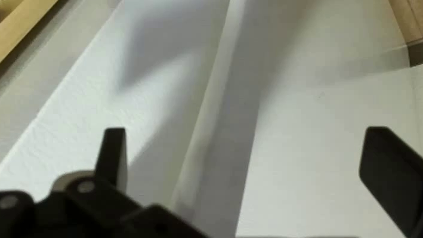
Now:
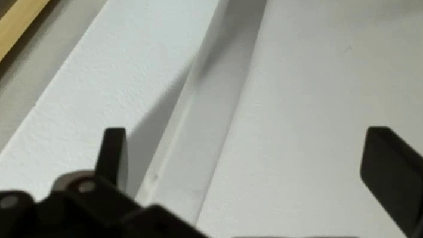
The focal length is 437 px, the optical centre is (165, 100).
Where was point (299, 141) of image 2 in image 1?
[289, 180]
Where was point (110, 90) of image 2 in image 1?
[114, 108]
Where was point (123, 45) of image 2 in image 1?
[126, 63]
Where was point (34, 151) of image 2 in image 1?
[35, 168]
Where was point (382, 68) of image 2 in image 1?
[349, 117]
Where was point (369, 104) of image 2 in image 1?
[343, 150]
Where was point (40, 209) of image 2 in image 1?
on the gripper
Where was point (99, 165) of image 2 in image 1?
on the gripper
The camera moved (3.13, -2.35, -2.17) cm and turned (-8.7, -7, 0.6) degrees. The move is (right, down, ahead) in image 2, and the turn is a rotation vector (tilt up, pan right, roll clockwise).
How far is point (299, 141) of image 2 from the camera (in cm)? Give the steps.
In image 1: (289, 180)
Lens distortion: small
Corrected for the turn = (289, 180) rotated by (8.7, 7, -0.6) degrees = (347, 113)
Disparity in x = 347 - 299 = 48 px
Pixels from centre = 347 - 165 = 182 px
Depth = (focal length * move right - pixels from centre * move ahead) / disparity = (437 * 3.13 - 182 * (-2.17)) / 48 = (1367.81 - (-394.94)) / 48 = 1762.75 / 48 = 36.7 cm
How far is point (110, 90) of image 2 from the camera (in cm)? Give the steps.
In image 1: (114, 108)
Lens distortion: small
Corrected for the turn = (114, 108) rotated by (8.7, 7, -0.6) degrees = (167, 42)
Disparity in x = 167 - 110 = 57 px
Pixels from centre = 167 - 165 = 2 px
Depth = (focal length * move right - pixels from centre * move ahead) / disparity = (437 * 3.13 - 2 * (-2.17)) / 57 = (1367.81 - (-4.34)) / 57 = 1372.15 / 57 = 24.1 cm
